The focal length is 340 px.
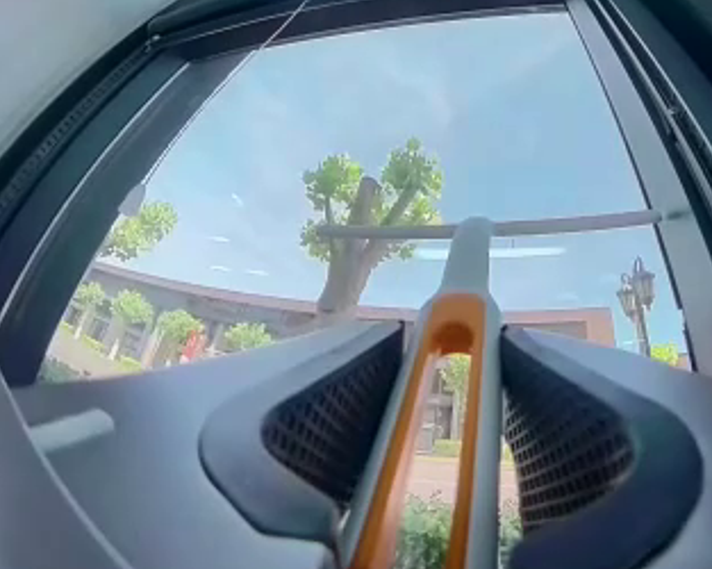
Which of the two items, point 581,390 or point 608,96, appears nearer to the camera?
point 581,390

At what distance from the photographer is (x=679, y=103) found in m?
0.125

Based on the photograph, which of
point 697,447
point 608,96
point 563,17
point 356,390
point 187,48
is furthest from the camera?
point 187,48

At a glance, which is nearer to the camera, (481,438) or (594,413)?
(594,413)

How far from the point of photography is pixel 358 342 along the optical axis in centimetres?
9.4

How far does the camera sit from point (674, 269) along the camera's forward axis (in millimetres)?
160

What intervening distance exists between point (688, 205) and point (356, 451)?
20.0 cm

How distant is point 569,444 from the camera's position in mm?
69

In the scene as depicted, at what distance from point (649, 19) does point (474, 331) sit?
0.293 metres

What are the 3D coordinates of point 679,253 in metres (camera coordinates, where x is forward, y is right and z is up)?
(0.151, 0.189, 0.003)

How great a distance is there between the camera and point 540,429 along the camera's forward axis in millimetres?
81

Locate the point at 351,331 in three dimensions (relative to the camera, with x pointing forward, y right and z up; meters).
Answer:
(0.100, -0.001, -0.013)

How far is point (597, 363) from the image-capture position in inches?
2.61

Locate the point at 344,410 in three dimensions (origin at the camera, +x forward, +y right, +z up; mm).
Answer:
(90, -3, -31)

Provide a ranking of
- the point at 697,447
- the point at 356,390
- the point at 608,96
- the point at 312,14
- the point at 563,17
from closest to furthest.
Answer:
the point at 697,447, the point at 356,390, the point at 608,96, the point at 563,17, the point at 312,14

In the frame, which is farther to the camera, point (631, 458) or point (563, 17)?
point (563, 17)

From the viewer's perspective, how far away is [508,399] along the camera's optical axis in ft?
0.316

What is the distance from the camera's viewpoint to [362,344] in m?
0.093

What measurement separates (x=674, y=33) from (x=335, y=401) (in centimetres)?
31.1

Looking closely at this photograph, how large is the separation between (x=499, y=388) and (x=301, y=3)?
1.847 feet

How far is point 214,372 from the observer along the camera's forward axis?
76 mm

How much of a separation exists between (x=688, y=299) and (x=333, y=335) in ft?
0.651

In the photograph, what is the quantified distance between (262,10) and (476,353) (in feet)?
1.973
